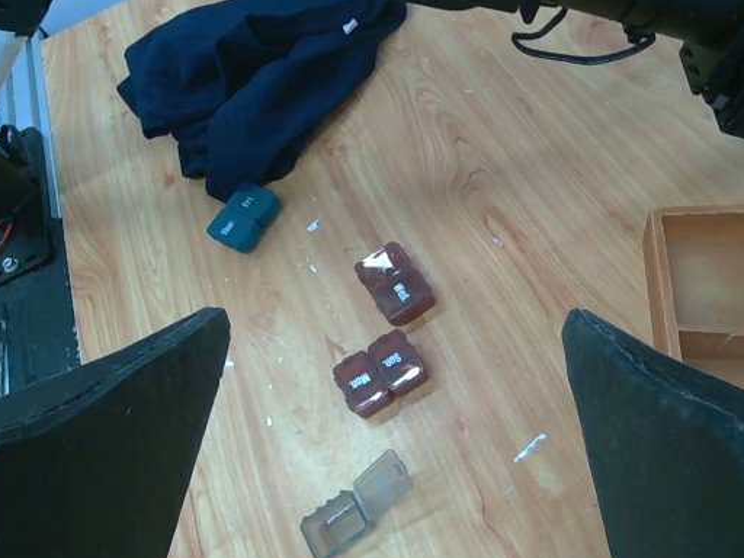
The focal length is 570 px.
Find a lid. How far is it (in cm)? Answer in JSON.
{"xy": [382, 486], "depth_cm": 36.3}
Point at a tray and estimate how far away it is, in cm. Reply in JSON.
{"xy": [737, 302], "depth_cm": 38.1}
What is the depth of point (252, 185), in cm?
49.9
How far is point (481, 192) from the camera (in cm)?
47.2
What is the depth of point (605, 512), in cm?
11.8
